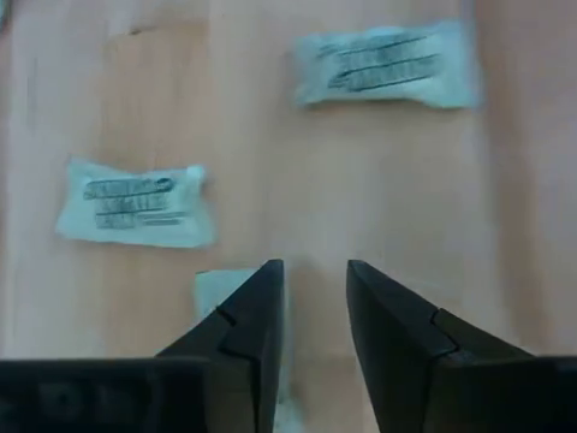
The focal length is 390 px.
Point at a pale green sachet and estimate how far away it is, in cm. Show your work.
Position in the image: (142, 209)
Edge pixels: (68, 199), (207, 208)
Size in pixels = sqrt((207 - 68)**2 + (208 - 199)**2) = 139 px
Real size ~ 5.0 cm
Distance = focal length * real size / size in pixels = 390 * 5.0 / 139 = 14.0 cm
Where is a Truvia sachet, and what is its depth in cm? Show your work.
Position in the image: (388, 61)
Edge pixels: (297, 64), (475, 64)
Size in pixels = 475 - 297 = 178 px
Real size ~ 5.7 cm
Distance = focal length * real size / size in pixels = 390 * 5.7 / 178 = 12.5 cm
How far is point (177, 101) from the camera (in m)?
0.144
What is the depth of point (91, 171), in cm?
13.8
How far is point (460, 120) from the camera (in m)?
0.122
